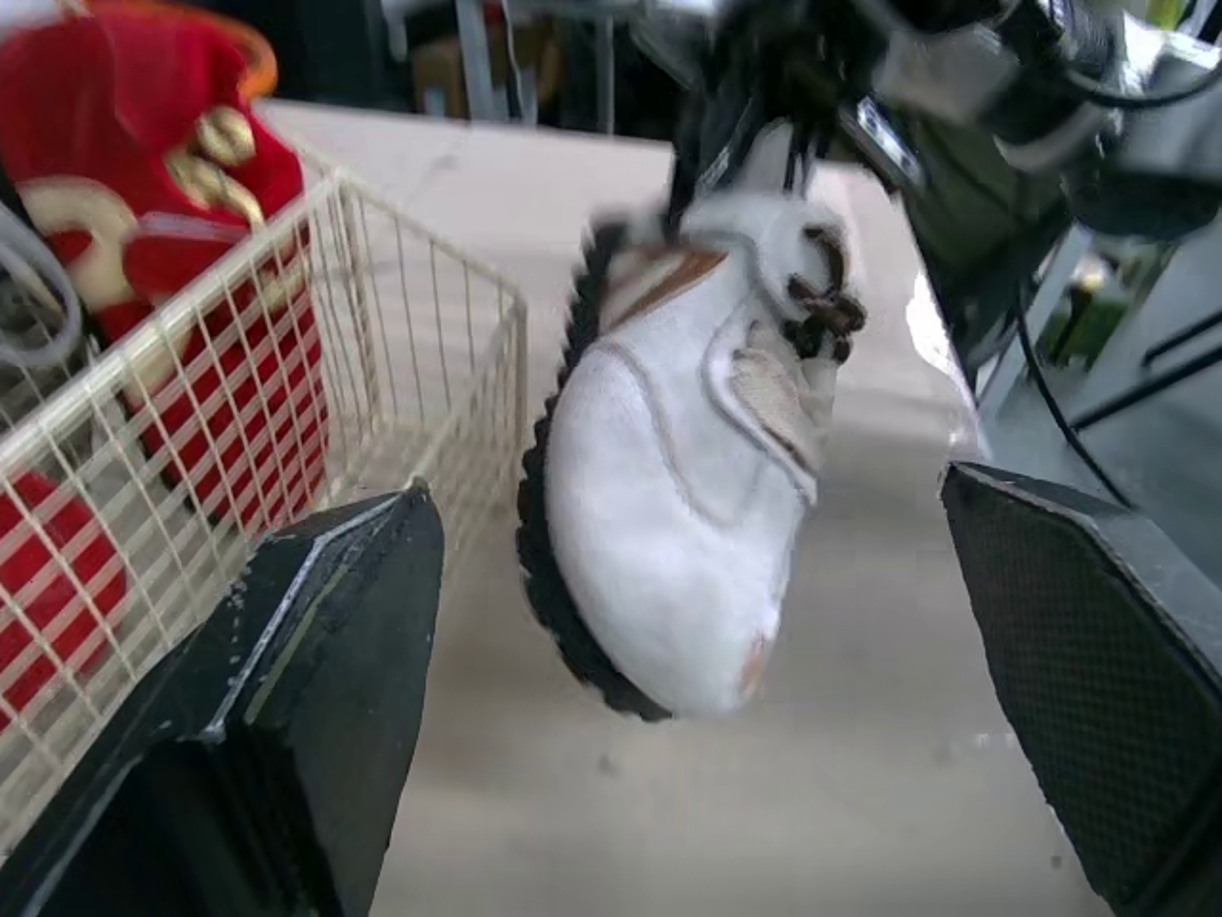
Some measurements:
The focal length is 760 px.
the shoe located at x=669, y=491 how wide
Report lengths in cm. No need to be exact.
about 6 cm
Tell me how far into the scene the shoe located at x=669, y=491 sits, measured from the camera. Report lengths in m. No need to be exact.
about 0.15 m
